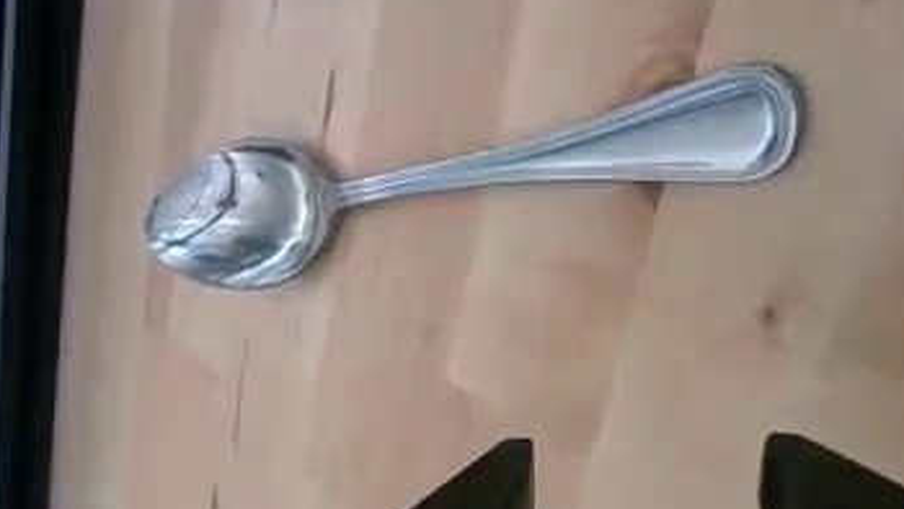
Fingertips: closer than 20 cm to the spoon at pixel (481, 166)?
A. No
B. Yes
B.
